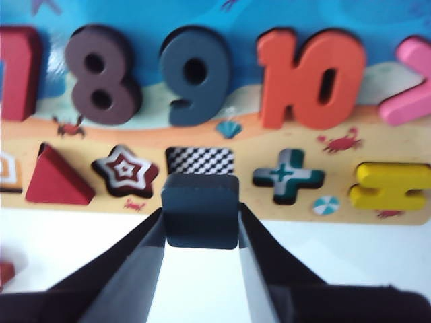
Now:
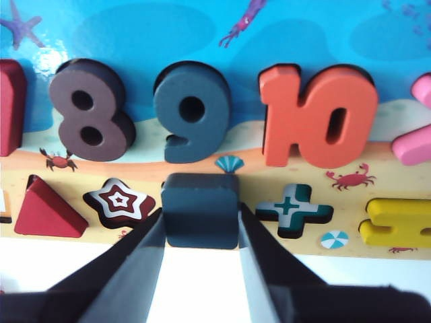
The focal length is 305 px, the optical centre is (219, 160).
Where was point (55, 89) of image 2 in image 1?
[70, 52]
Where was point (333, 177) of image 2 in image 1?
[324, 142]
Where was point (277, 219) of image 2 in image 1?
[273, 186]
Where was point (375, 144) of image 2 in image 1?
[363, 107]
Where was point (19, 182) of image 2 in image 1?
[31, 150]
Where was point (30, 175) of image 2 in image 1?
[42, 143]
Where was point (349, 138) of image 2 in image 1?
[339, 99]
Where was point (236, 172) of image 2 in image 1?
[235, 138]
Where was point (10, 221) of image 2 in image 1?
[21, 190]
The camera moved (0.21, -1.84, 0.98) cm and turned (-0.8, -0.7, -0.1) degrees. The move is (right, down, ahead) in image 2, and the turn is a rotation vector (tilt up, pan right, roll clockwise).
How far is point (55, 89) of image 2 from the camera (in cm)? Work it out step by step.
Match in image 1: (70, 52)
Lens distortion: small
Without the rotation = (70, 52) rotated by (0.8, 0.7, 0.1) degrees = (74, 48)
Shift in y = 48 - 89 = -41 px
Pixels from centre = 48 - 160 = -112 px
Depth = (focal length · move down - pixels from centre · move ahead) / shift = (305 · (-1.84) - (-112) · 0.98) / (-41) = (-561.2 - (-109.76)) / (-41) = -451.44 / (-41) = 11.0 cm
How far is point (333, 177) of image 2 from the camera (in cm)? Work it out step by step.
Match in image 1: (324, 142)
Lens distortion: small
Without the rotation = (324, 142) rotated by (0.8, 0.7, 0.1) degrees = (328, 138)
Shift in y = 138 - 177 = -39 px
Pixels from centre = 138 - 160 = -22 px
Depth = (focal length · move down - pixels from centre · move ahead) / shift = (305 · (-1.84) - (-22) · 0.98) / (-39) = (-561.2 - (-21.56)) / (-39) = -539.64 / (-39) = 13.8 cm
